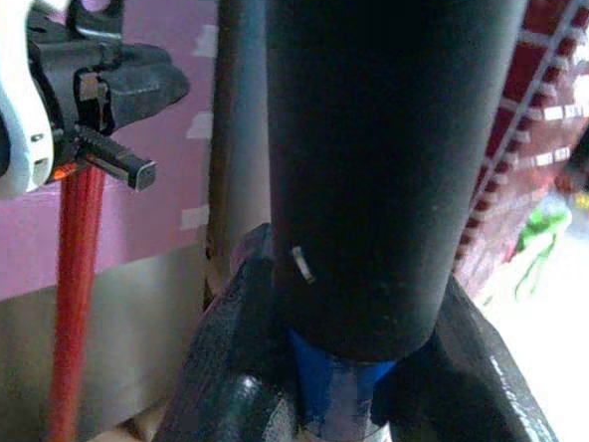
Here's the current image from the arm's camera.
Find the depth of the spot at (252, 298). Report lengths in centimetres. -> about 6.5 centimetres
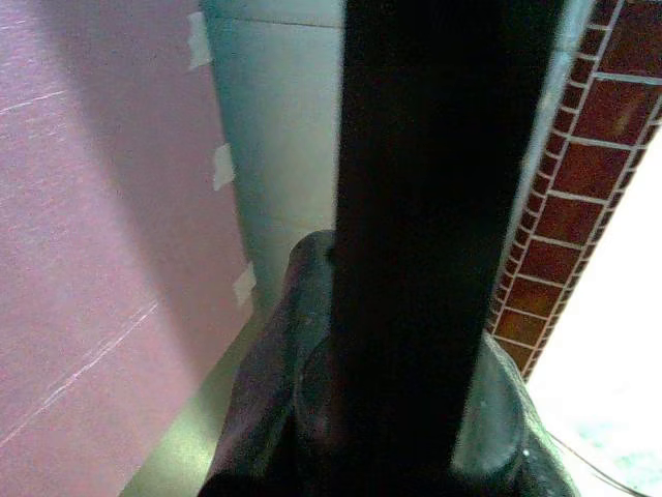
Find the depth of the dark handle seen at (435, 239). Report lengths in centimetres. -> about 5.0 centimetres
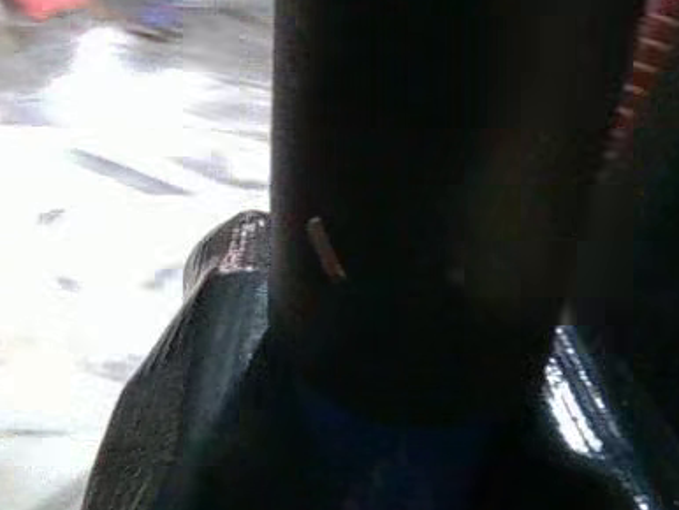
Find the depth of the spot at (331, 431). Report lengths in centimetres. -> about 6.3 centimetres
